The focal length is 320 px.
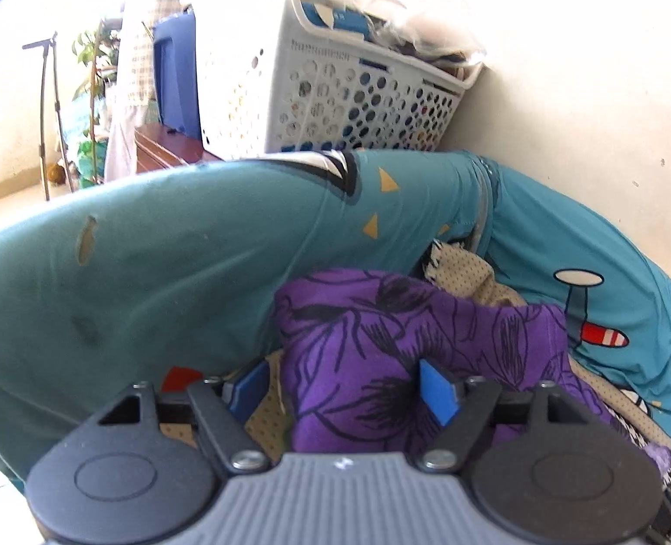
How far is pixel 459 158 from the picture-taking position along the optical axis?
0.381 metres

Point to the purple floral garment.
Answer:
[401,349]

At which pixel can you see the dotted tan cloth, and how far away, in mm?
(461, 274), 369 mm

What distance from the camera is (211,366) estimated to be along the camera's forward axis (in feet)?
0.655

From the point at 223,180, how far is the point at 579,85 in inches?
20.85

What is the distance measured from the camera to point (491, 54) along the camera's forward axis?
1.361 feet

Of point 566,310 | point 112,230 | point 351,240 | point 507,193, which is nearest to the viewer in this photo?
point 112,230

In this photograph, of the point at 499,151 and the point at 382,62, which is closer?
the point at 382,62

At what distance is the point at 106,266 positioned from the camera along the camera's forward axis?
12.2 cm

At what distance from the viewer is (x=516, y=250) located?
1.304 feet

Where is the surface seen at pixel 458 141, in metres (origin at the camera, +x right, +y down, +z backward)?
(0.216, -0.235, -0.509)

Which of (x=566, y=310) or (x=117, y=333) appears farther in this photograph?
(x=566, y=310)

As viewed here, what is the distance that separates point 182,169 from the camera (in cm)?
16.2

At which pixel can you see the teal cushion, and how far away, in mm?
(171, 258), 146 mm

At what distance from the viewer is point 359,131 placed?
1.129ft

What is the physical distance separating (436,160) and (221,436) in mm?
347

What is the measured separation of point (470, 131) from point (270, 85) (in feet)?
1.285

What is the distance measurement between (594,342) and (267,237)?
43.3 cm

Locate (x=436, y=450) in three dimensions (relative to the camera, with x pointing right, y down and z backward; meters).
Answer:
(0.022, 0.039, -0.060)

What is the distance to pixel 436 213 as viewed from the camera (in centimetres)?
32.6
